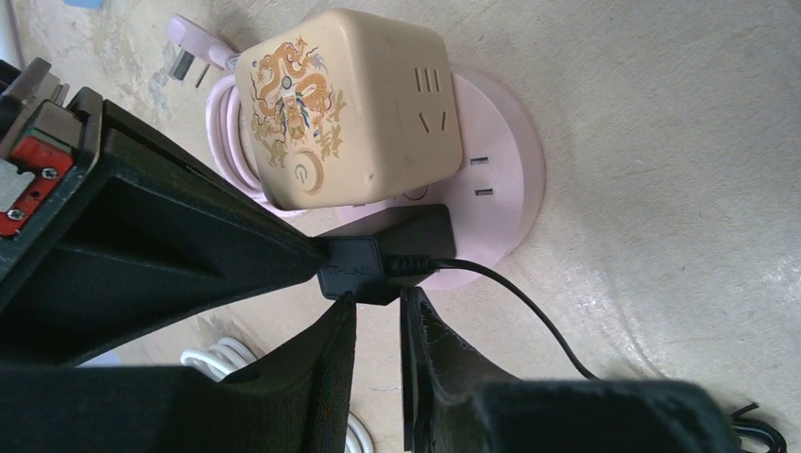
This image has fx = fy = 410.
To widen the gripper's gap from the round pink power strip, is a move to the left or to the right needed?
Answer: Left.
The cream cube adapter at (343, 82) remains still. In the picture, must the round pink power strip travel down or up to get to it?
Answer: Up.
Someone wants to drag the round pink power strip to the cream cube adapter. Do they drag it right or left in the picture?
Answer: Left.
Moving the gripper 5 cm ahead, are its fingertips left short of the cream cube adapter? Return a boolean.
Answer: False
